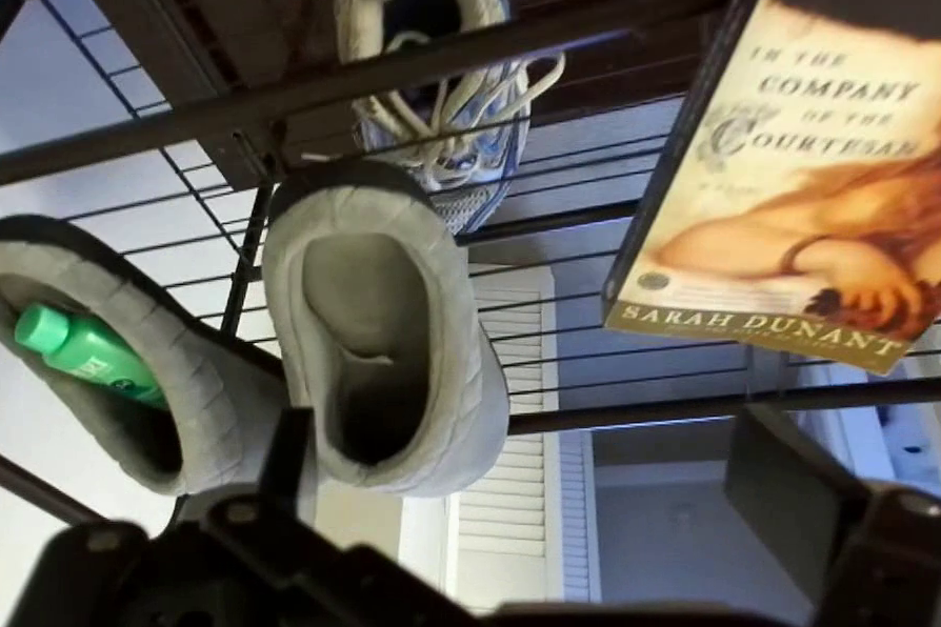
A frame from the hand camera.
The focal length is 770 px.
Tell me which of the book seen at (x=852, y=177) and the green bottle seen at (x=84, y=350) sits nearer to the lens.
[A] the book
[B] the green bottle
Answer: [A]
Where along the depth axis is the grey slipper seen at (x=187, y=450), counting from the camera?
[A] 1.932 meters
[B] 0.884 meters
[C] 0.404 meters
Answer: [C]
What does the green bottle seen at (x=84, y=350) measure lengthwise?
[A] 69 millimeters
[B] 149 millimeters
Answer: [A]
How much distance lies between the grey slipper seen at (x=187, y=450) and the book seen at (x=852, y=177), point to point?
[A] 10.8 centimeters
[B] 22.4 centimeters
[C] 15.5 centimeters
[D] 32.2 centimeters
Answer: [D]
